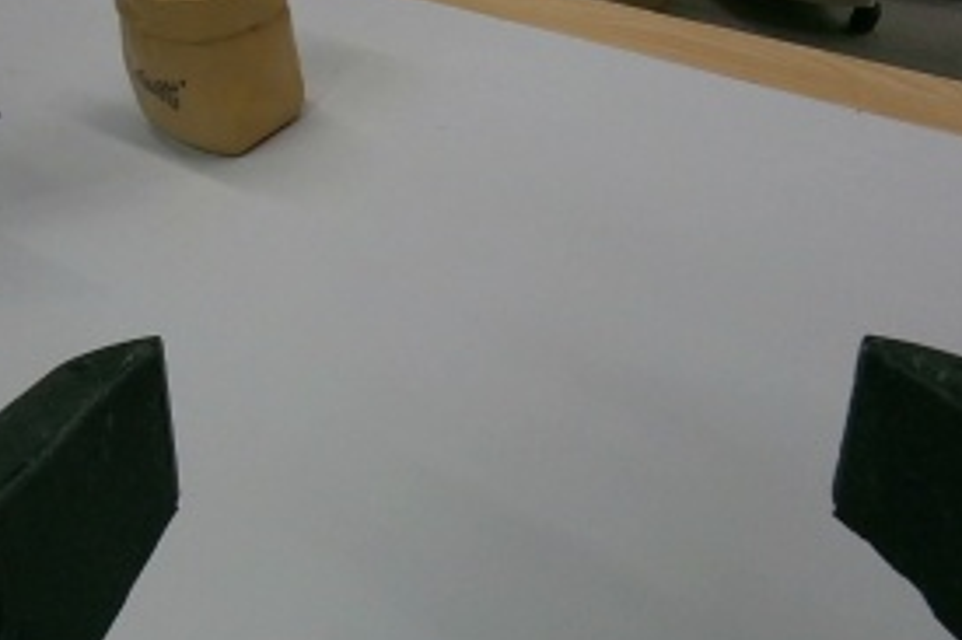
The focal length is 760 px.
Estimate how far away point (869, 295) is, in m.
0.28
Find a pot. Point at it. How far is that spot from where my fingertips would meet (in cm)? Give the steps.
Where the fingertips would meet: pixel (495, 366), depth ≈ 11.2 cm
Pot: pixel (211, 47), depth ≈ 32.0 cm
Forward = object depth - fingertip depth = 32.0 - 11.2 = 20.8 cm
Right of the fingertips ≈ -10.3 cm
Down from the fingertips ≈ -12.2 cm
Distance = sqrt(forward^2 + right^2 + down^2) = sqrt(20.8^2 + (-10.3)^2 + (-12.2)^2) = 26.2 cm
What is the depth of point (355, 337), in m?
0.28
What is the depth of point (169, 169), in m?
0.35
